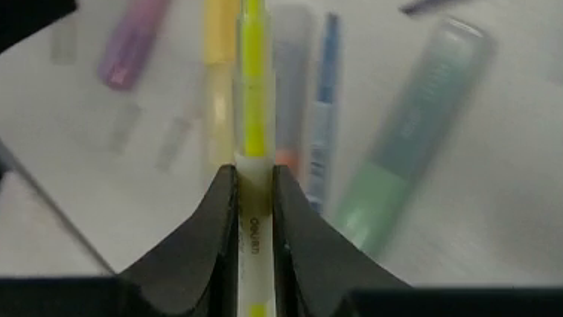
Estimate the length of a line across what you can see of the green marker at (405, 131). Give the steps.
Real size ~ 2.5 cm
Endpoints: (384, 120), (435, 148)
Size in the image = sqrt((435 - 384)**2 + (148 - 120)**2) = 58 px
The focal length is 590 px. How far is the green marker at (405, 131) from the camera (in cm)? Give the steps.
Distance from the camera = focal length * real size / size in the image = 590 * 2.5 / 58 = 25.4 cm
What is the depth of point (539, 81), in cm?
24.0
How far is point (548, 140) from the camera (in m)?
0.24
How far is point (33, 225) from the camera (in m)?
0.40
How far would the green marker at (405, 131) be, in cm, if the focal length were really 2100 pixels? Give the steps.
Distance from the camera = focal length * real size / size in the image = 2100 * 2.5 / 58 = 90.5 cm
